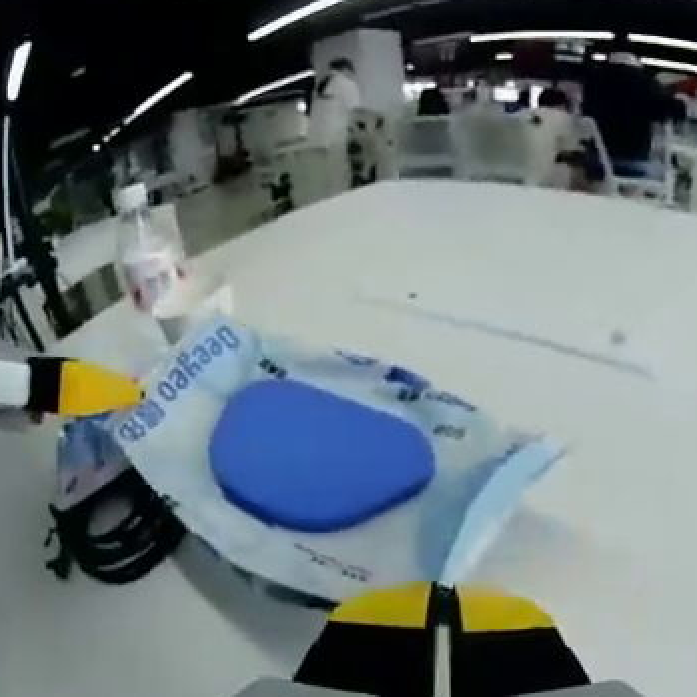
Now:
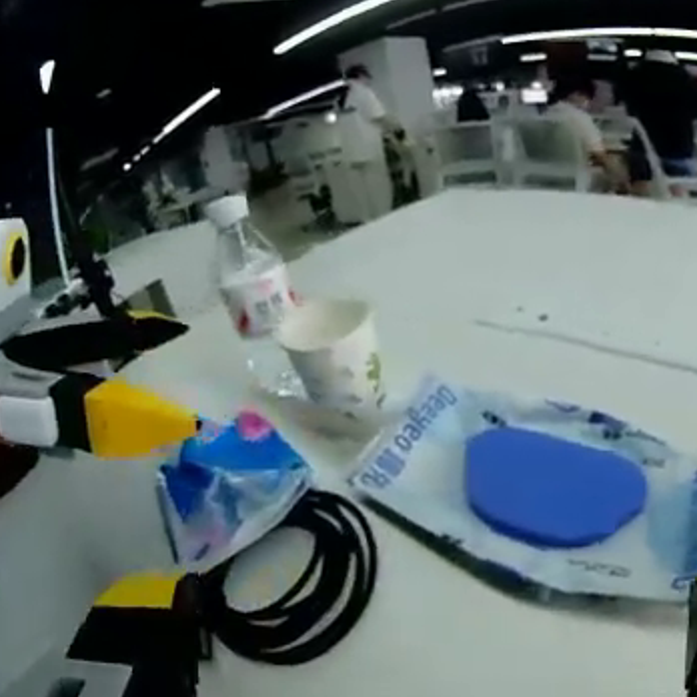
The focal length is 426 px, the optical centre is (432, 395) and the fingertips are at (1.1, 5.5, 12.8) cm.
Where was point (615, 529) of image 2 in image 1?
[374, 514]
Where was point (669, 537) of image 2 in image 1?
[444, 527]
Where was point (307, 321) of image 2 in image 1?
[182, 294]
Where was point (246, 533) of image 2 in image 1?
[104, 474]
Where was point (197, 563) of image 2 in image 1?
[66, 498]
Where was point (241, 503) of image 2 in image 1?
[104, 449]
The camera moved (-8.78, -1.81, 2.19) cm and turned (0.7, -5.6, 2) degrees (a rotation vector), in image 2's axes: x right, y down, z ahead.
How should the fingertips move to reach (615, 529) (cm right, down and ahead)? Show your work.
Match in image 1: (374, 514)
Lens distortion: too large to triangulate
Estimated depth: about 19.4 cm
Right of the camera: about 9.3 cm
Down from the camera: about 6.8 cm
Offset = (right, down, depth) - fingertips = (9.3, 6.8, 19.4) - (1.1, 5.5, 12.8) = (8.2, 1.3, 6.6) cm
Between the fingers? no
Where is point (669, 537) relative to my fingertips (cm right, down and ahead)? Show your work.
Match in image 1: (444, 527)
Lens distortion: too large to triangulate
Estimated depth: about 17.9 cm
Right of the camera: about 11.8 cm
Down from the camera: about 7.1 cm
Offset = (right, down, depth) - fingertips = (11.8, 7.1, 17.9) - (1.1, 5.5, 12.8) = (10.7, 1.6, 5.1) cm
Between the fingers? no
